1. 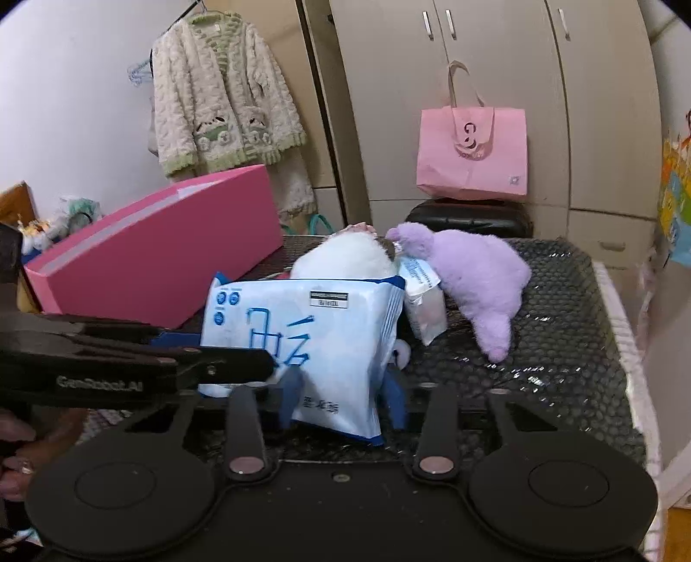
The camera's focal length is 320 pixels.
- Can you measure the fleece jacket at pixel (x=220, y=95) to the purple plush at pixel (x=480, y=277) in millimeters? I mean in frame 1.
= 1084
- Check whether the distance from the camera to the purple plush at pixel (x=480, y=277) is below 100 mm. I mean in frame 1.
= No.
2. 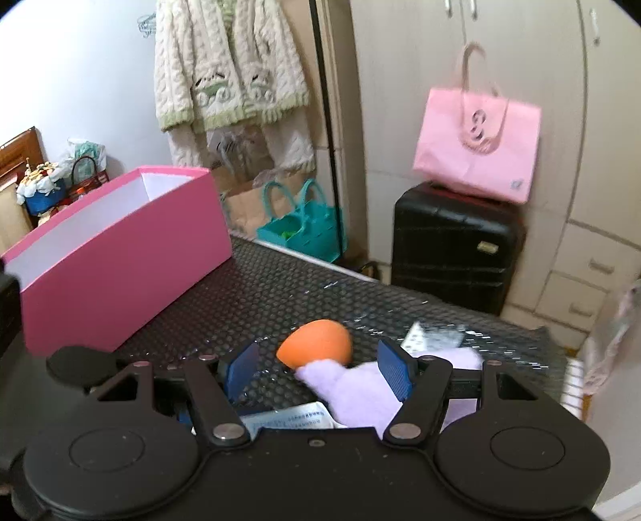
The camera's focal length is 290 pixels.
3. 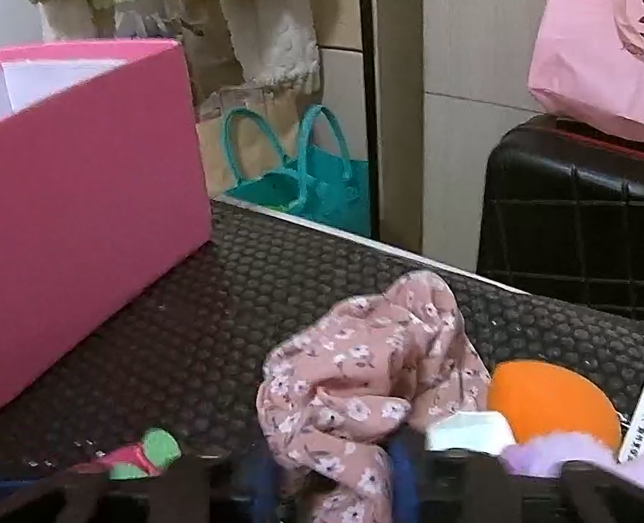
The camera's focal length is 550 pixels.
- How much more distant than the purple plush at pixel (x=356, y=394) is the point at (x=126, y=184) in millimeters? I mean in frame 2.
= 219
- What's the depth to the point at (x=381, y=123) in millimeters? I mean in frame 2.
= 837
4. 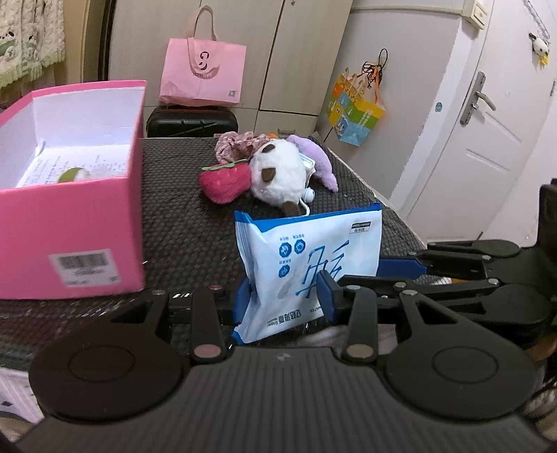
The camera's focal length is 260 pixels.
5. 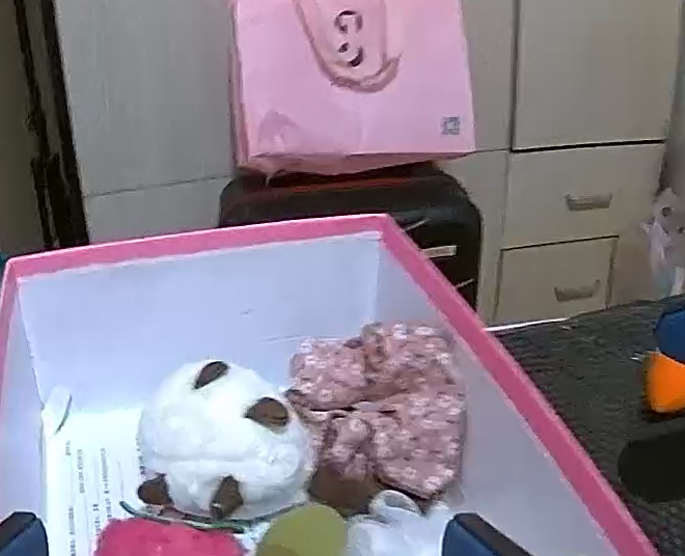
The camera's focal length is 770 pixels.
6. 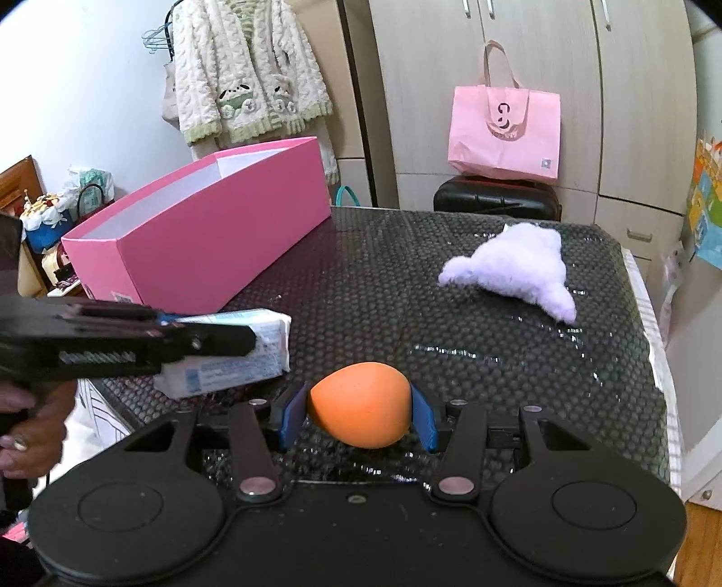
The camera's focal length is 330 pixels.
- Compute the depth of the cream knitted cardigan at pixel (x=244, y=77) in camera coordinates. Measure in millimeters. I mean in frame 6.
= 836
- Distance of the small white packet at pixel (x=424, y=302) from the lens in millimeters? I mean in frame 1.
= 190
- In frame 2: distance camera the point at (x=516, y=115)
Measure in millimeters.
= 516
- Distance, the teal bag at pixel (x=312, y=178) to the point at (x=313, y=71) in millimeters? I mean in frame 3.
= 288
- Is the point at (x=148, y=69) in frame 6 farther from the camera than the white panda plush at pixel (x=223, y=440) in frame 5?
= Yes.
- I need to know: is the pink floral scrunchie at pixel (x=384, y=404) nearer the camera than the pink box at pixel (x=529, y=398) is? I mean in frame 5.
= No.
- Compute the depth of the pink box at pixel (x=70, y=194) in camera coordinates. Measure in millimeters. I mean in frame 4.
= 108
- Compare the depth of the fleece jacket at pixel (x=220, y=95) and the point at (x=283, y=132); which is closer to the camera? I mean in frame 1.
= fleece jacket at pixel (x=220, y=95)
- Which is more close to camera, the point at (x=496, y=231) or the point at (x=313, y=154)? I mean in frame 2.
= point at (x=496, y=231)
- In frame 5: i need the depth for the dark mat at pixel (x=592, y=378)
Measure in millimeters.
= 479
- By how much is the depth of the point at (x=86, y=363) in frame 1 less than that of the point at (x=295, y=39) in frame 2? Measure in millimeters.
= 801
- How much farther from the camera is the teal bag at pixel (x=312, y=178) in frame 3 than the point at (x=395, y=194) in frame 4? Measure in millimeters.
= 196
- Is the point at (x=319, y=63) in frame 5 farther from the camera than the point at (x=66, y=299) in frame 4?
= Yes.
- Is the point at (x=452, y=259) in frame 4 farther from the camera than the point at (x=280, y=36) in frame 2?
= No.
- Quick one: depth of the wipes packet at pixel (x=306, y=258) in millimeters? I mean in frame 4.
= 147
